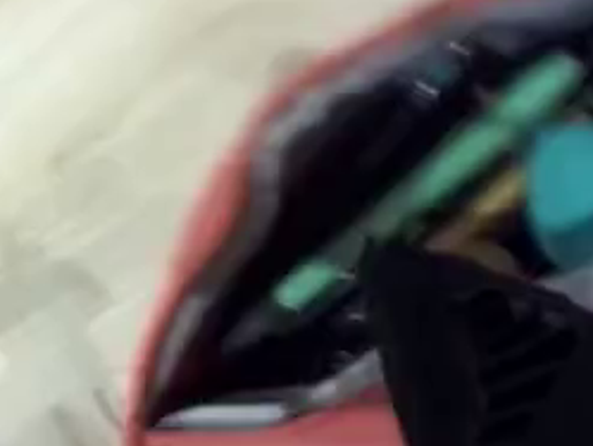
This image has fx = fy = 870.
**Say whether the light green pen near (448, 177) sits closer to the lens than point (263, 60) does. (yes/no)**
yes

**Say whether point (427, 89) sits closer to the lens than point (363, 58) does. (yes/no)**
no

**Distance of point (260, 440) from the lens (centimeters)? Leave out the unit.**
25.3

